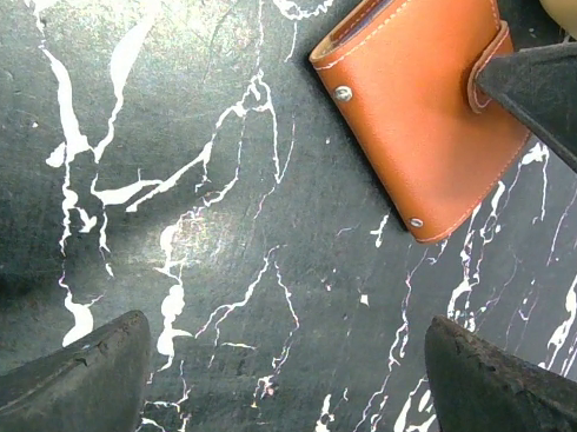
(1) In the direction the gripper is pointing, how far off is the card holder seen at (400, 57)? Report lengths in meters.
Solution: 0.093
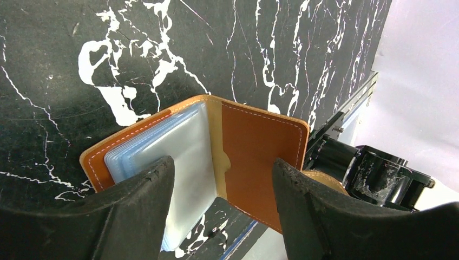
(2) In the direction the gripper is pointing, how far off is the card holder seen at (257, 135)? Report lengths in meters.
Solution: 0.013
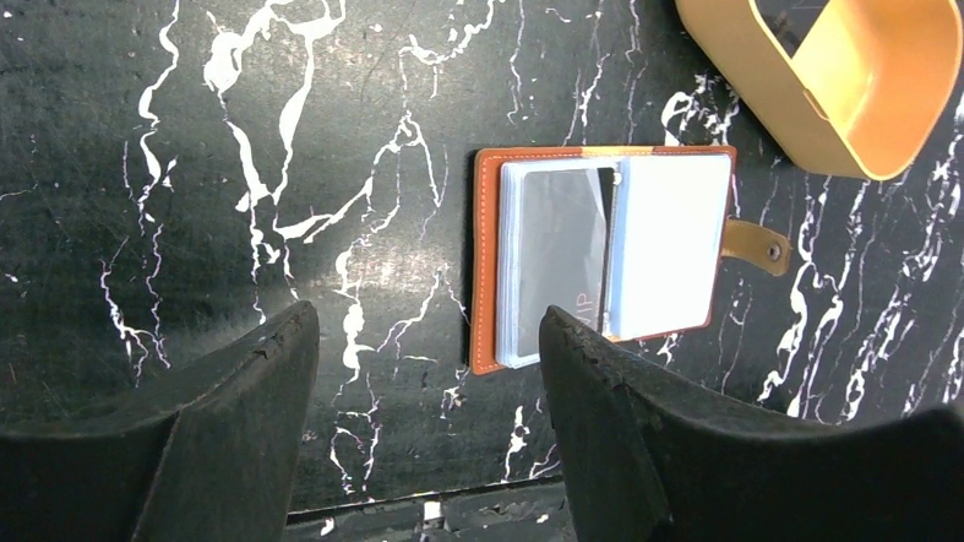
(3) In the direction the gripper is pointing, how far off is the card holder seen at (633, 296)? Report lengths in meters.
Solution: 0.074
